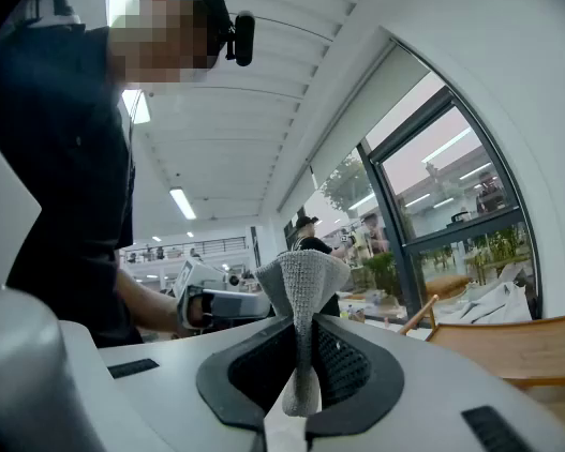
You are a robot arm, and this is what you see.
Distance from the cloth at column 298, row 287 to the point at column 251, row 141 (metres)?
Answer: 2.50 m
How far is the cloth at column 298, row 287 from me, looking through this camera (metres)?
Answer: 0.10 m
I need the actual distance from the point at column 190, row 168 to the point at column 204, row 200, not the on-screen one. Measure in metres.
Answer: 0.97 m
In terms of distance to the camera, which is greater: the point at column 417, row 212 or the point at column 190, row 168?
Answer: The point at column 190, row 168
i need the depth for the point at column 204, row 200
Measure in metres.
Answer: 3.29 m
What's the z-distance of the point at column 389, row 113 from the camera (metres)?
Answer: 1.01 m
